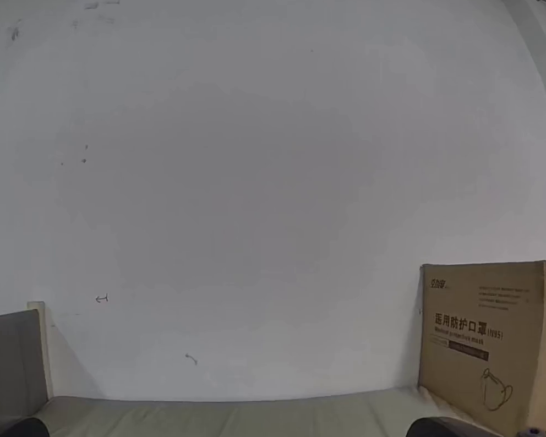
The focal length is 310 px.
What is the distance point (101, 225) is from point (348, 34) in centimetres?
138.4

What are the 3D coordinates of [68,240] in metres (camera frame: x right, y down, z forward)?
(-0.762, 0.059, 1.005)

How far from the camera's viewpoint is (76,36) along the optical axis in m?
1.161

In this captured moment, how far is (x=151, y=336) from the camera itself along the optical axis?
39.21 inches

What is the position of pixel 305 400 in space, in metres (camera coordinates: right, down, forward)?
(0.134, 0.646, 0.994)

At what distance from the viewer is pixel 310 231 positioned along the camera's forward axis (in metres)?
1.154

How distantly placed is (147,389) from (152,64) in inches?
51.73

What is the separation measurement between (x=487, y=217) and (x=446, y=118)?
498mm

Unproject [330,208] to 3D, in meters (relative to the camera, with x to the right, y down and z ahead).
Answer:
(0.217, -0.042, 1.181)

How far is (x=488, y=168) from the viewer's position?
4.415 feet

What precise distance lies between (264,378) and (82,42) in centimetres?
167.3

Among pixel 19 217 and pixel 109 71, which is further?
pixel 109 71

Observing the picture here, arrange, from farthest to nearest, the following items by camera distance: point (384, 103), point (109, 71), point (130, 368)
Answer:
point (384, 103), point (109, 71), point (130, 368)

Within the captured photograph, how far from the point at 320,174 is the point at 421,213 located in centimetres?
46.1

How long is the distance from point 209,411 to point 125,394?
340 mm

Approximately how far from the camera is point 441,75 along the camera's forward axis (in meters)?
1.393

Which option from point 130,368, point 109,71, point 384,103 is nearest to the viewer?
point 130,368

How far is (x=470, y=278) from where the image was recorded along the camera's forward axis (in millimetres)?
912

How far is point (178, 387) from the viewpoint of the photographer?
3.200 feet

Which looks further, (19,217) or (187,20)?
(187,20)

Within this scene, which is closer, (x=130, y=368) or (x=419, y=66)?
(x=130, y=368)

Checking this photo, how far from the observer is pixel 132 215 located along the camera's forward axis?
1062mm

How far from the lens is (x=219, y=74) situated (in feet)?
3.984
